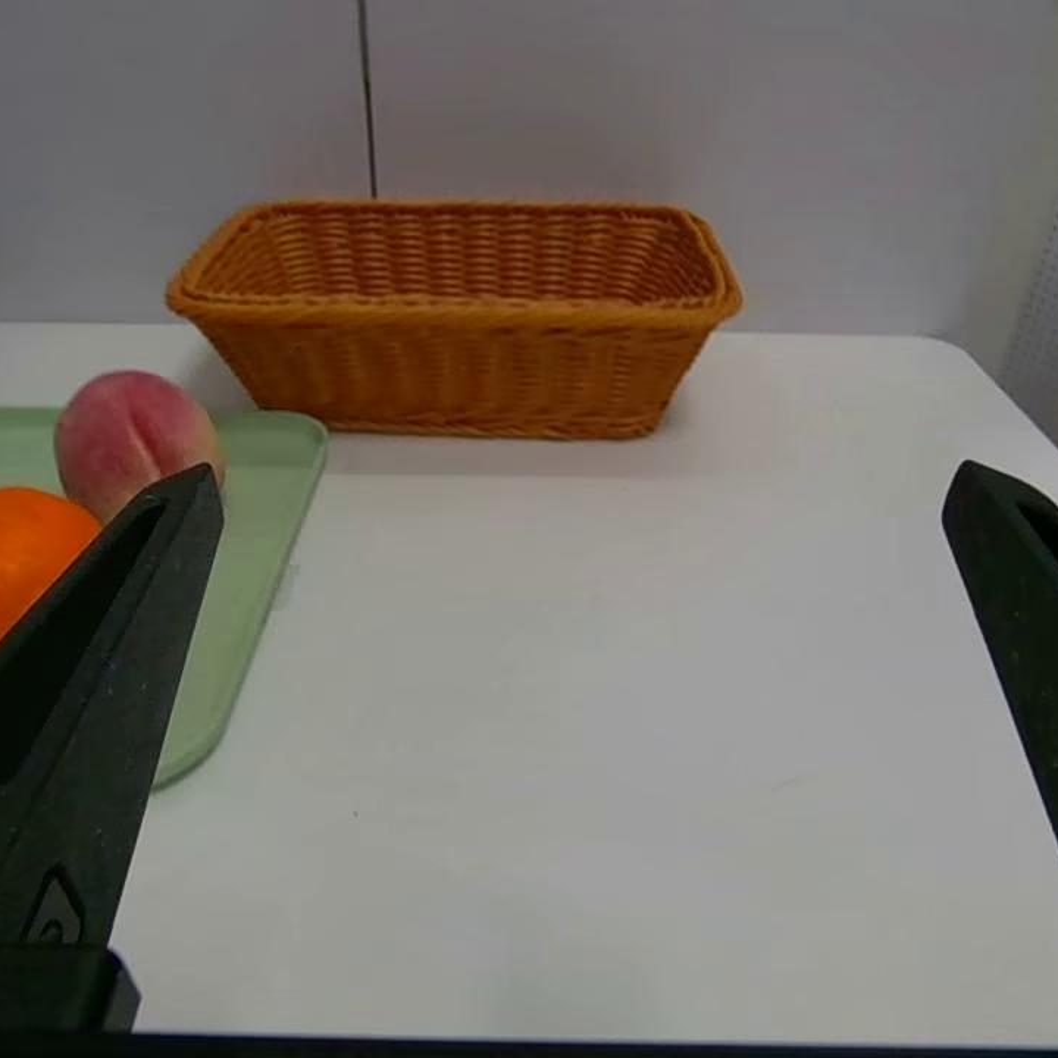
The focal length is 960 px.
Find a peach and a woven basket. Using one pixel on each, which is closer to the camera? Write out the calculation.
Peach: at (132, 438), depth ≈ 40.8 cm
Woven basket: at (401, 318), depth ≈ 45.8 cm
Compare the depths: 40.8 < 45.8
Closer to the camera: peach
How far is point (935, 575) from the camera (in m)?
0.43
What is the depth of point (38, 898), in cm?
7.7
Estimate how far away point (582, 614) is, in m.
0.40
